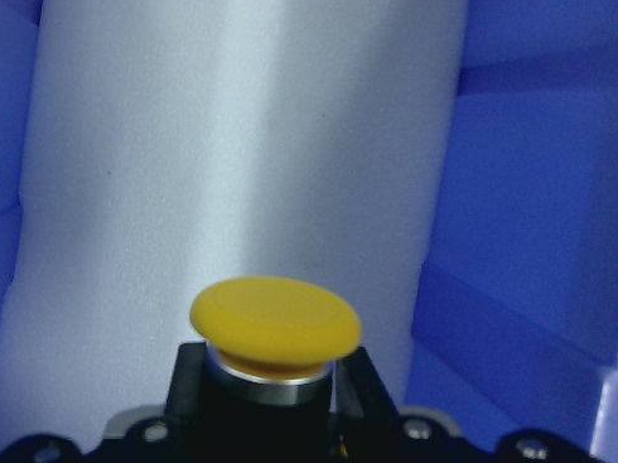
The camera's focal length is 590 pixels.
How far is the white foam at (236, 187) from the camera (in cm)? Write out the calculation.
Physical span ≈ 17.2 cm
Edges: (26, 159), (432, 214)
Span in the image = √((432 − 26)² + (214 − 159)²) = 410 px
Depth = focal length × physical span ÷ span in the image = 590 × 17.2 ÷ 410 = 24.8 cm
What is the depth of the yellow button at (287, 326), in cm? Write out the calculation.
Physical span ≈ 4.0 cm
Edges: (194, 326), (360, 326)
Span in the image = 360 − 194 = 166 px
Depth = focal length × physical span ÷ span in the image = 590 × 4.0 ÷ 166 = 14.2 cm
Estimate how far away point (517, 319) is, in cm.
19.2
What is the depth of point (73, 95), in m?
0.238
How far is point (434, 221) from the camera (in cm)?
25.3
